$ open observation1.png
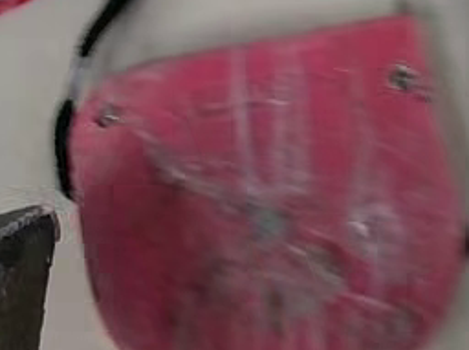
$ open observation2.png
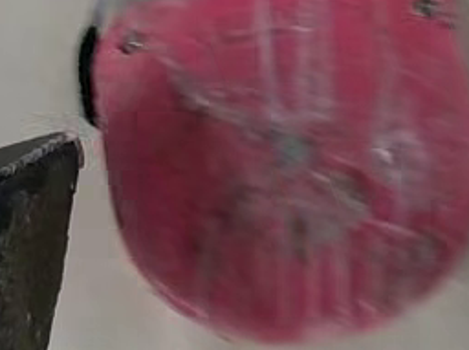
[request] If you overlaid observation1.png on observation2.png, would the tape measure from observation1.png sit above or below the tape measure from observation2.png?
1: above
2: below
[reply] 2
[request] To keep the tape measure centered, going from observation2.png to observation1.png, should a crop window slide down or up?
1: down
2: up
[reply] 1
